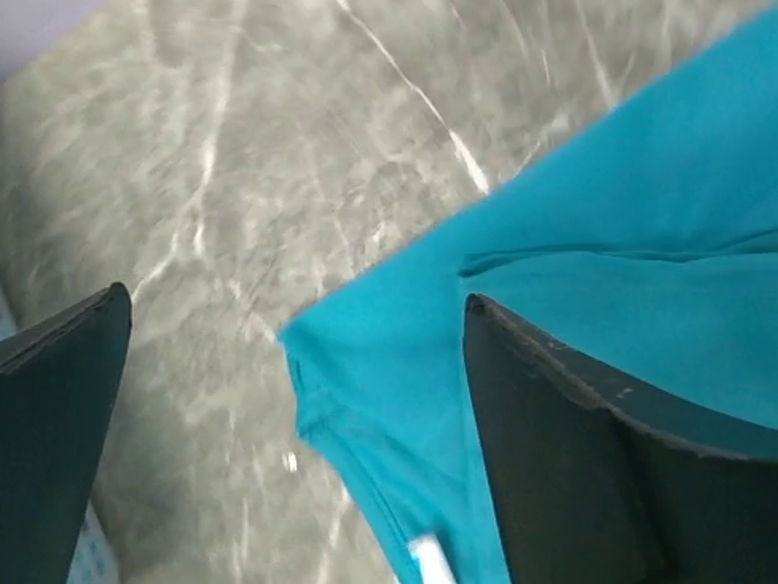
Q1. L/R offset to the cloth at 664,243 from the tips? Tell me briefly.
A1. Should be 13.4 cm right.

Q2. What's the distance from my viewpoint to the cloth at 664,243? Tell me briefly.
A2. Close to 23.2 cm.

